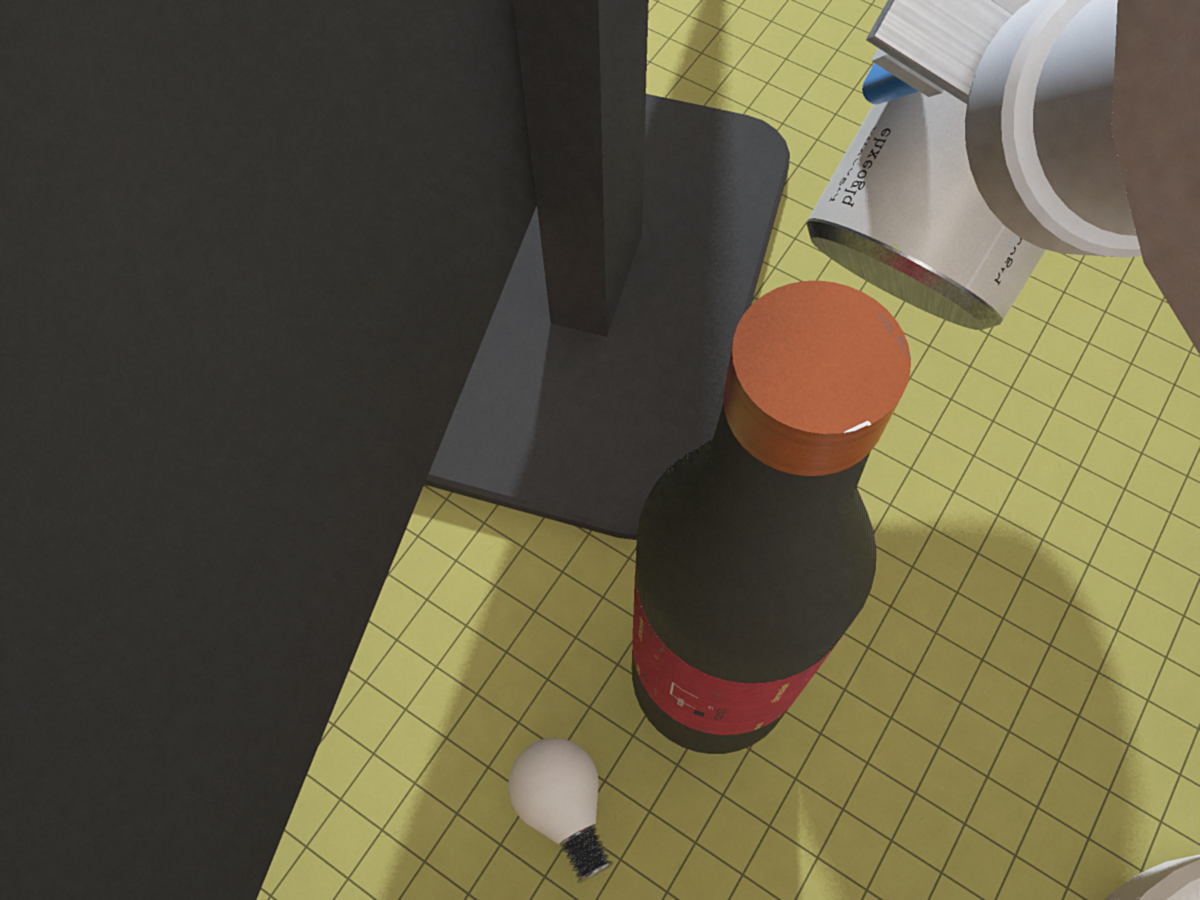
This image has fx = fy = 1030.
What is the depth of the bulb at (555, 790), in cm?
33.2
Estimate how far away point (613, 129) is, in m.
0.339
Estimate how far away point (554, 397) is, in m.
0.422
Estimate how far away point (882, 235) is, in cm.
32.0
